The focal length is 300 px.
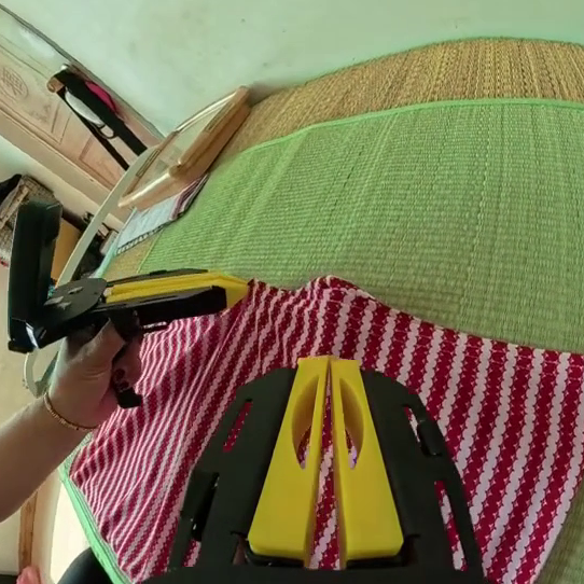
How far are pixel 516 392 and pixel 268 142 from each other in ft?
1.930

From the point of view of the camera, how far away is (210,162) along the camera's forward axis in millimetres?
699

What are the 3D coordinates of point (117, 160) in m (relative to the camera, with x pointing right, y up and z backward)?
(-0.721, 0.581, -1.138)

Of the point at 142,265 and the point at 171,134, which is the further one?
the point at 171,134

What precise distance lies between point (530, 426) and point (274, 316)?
23.3 cm

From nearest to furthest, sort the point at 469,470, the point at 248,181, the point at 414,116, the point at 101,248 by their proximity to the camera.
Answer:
1. the point at 469,470
2. the point at 414,116
3. the point at 248,181
4. the point at 101,248

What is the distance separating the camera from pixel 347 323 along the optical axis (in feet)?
0.770

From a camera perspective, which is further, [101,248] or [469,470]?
[101,248]

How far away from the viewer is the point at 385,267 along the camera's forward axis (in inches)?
10.75

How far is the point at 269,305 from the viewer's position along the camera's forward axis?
0.306m

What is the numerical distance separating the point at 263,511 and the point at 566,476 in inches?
6.99

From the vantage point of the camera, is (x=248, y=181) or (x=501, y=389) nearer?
(x=501, y=389)

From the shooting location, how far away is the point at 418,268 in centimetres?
25.2

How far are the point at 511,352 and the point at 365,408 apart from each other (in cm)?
14.6

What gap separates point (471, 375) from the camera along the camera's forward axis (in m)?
0.171

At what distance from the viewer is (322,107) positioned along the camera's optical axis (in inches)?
21.59

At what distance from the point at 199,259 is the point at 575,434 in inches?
20.00

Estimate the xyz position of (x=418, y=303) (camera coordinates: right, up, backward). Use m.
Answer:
(0.102, -0.006, -0.234)

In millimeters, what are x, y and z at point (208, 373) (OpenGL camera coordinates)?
(-90, -82, -308)

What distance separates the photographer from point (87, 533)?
30.4 cm

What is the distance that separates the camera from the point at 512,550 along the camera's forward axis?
97mm

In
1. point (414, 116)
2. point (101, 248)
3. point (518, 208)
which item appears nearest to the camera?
point (518, 208)

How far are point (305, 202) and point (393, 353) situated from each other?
0.259 metres
